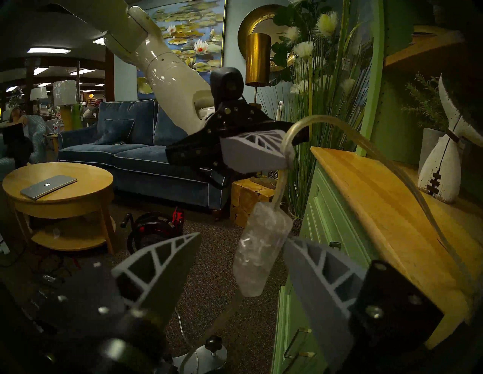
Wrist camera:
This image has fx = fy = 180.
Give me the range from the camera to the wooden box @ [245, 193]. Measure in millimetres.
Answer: 1414mm
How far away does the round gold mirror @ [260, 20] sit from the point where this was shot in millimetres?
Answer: 1683mm
